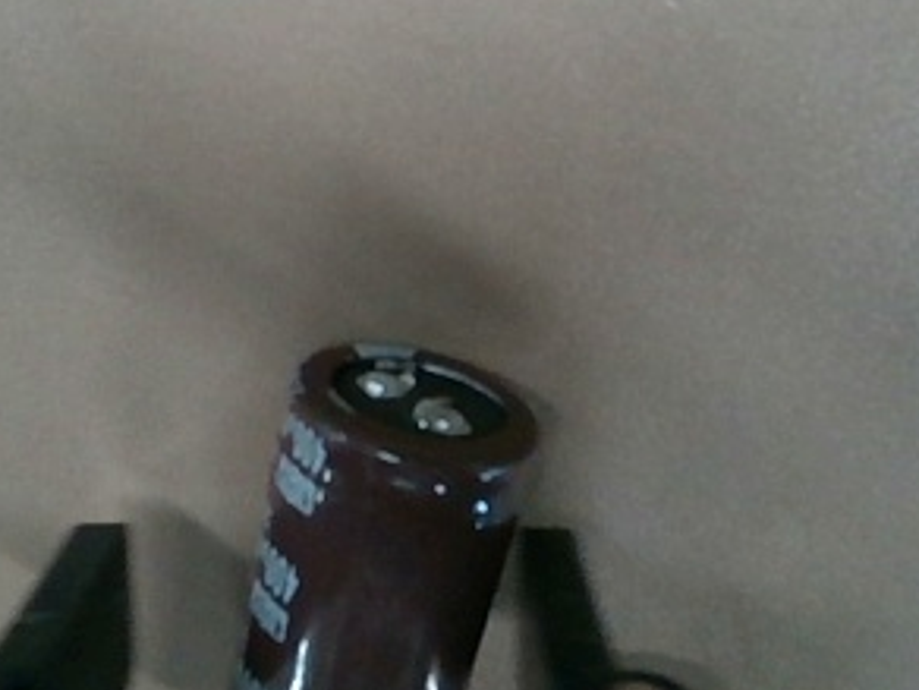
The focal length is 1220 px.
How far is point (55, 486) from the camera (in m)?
0.165
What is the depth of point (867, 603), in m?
0.159
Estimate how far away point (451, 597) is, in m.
0.137
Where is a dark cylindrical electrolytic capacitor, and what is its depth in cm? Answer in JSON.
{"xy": [404, 448], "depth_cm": 13.3}
